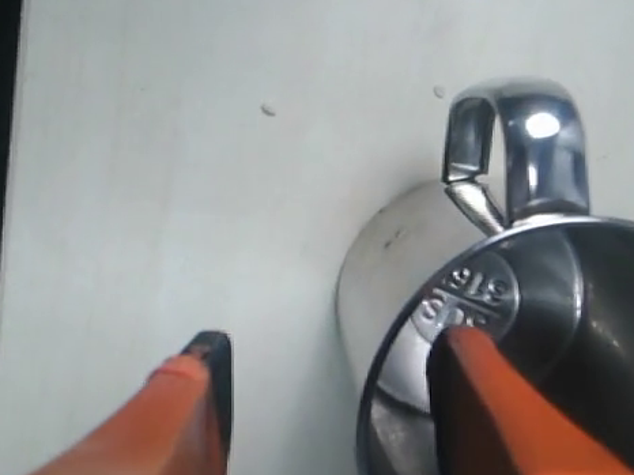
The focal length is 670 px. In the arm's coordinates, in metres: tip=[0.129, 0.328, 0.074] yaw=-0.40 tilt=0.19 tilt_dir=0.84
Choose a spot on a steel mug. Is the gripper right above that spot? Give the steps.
Steel mug: pixel (562, 351)
Going straight down, the gripper lands at: (320, 259)
Gap right in the image ≈ 0.065 m
Gap up in the image ≈ -0.018 m
Image right, in the arm's axes = (cos(yaw), sin(yaw)) = (cos(-0.40), sin(-0.40)) = (0.921, -0.389)
Image up, in the arm's axes = (-sin(yaw), cos(yaw)) = (0.389, 0.921)
Move = gap right × image right + gap up × image up = 0.065 × (0.921, -0.389) + (-0.018) × (0.389, 0.921) = (0.053, -0.042) m
Target = tip + move = (0.129, 0.328) + (0.053, -0.042) = (0.182, 0.286) m
Length of the move = √(0.053² + (-0.042)²) = 0.068 m
Lined up (within 0.02 m)? 0.068 ≥ 0.02, so no
